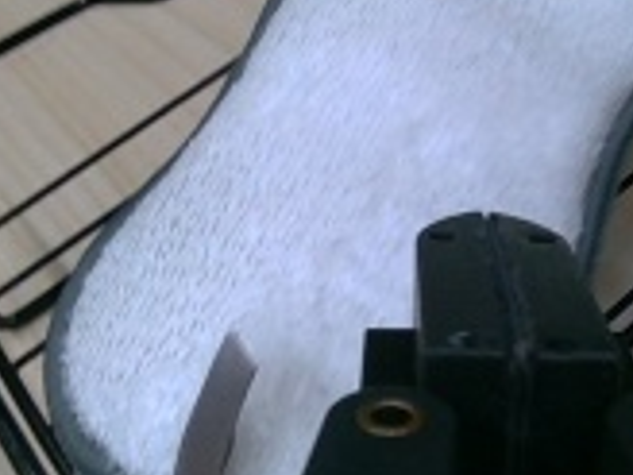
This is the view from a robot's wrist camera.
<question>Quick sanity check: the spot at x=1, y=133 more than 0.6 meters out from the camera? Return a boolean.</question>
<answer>false</answer>
